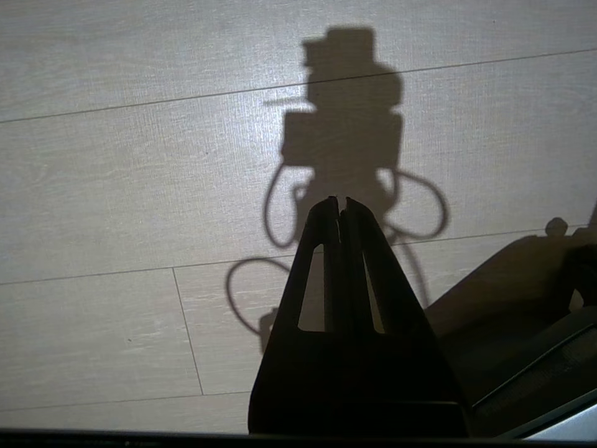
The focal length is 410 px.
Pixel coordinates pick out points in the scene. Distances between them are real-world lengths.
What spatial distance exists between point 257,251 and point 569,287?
38.3 cm

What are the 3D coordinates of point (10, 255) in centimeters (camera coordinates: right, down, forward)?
(-36.5, 4.0, 51.5)

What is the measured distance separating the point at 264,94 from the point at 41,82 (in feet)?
0.81

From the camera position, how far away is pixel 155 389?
0.57 m

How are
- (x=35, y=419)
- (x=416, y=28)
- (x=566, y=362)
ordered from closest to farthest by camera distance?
(x=566, y=362), (x=416, y=28), (x=35, y=419)

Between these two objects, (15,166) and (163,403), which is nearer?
(15,166)

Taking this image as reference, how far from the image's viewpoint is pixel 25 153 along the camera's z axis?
0.47 meters

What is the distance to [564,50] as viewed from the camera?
0.42m

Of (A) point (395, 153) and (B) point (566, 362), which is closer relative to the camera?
(B) point (566, 362)

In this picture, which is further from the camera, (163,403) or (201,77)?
(163,403)

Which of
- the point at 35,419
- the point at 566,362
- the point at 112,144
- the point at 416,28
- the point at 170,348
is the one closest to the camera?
the point at 566,362

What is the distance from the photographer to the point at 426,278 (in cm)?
50.4

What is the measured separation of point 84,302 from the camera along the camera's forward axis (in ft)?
1.74

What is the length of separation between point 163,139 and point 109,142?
0.208ft

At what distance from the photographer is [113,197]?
48.6 centimetres

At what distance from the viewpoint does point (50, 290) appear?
528 mm

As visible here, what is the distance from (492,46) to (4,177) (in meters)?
0.57

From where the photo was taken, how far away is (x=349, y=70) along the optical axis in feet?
1.42

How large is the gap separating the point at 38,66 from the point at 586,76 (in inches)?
23.32

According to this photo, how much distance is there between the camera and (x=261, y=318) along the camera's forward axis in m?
0.53

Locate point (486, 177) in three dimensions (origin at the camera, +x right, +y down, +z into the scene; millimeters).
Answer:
(218, -54, 464)

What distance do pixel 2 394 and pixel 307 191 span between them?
1.757 feet

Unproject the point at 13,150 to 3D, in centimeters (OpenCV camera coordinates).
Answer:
(-33.1, -8.6, 47.3)
